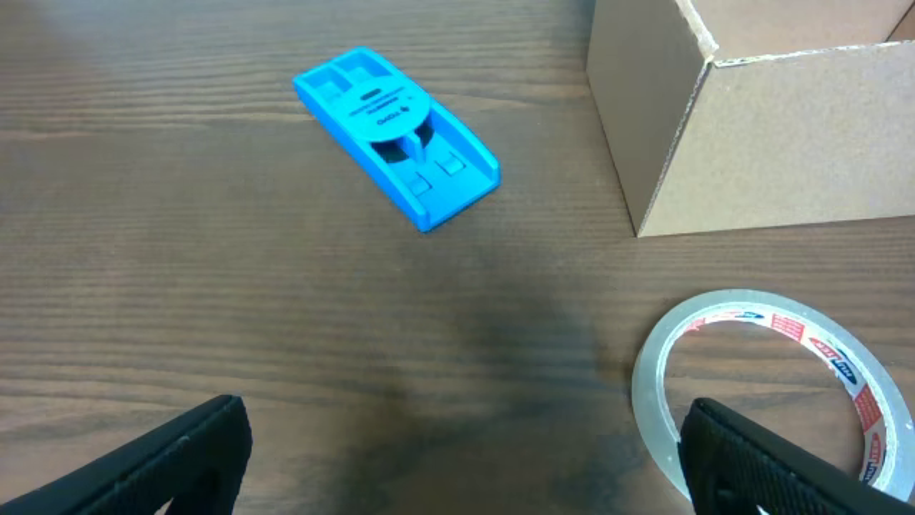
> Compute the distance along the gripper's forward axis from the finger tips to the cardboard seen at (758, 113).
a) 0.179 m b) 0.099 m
b
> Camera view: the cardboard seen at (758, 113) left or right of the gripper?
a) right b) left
a
